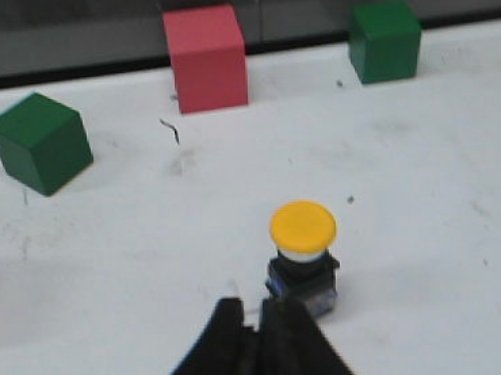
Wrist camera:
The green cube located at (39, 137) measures 0.07 m across.
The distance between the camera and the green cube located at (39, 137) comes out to 0.47 m.
